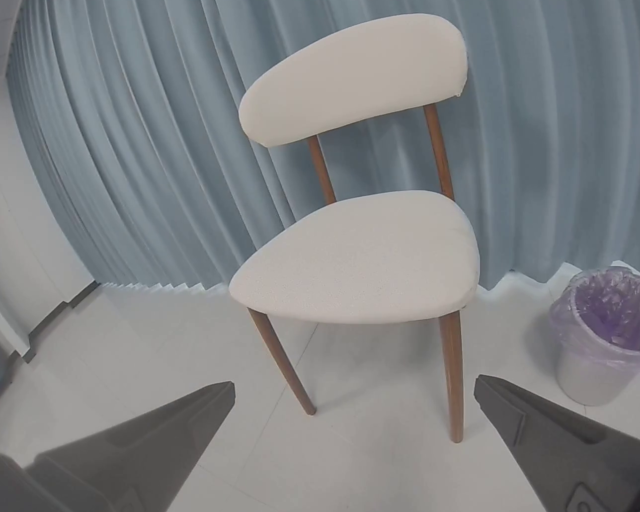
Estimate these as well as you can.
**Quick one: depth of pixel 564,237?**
~579 mm

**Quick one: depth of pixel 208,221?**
~1018 mm

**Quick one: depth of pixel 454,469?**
~409 mm

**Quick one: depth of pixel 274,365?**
~811 mm

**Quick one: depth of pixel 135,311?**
~1397 mm

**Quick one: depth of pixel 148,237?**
~1145 mm

